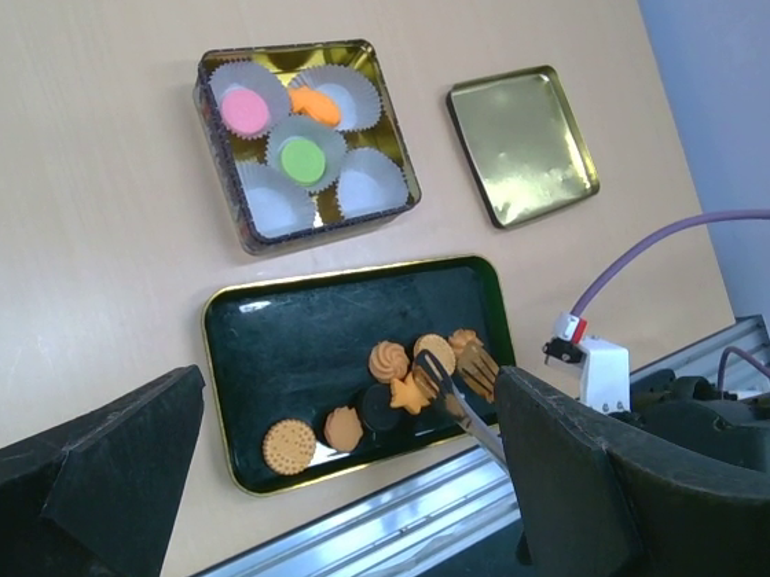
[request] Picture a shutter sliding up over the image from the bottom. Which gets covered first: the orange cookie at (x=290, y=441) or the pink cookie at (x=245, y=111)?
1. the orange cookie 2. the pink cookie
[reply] 1
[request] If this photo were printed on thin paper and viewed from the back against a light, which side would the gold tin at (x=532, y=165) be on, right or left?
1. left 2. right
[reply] 1
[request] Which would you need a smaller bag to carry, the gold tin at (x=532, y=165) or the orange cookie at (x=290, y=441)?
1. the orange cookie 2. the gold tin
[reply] 1
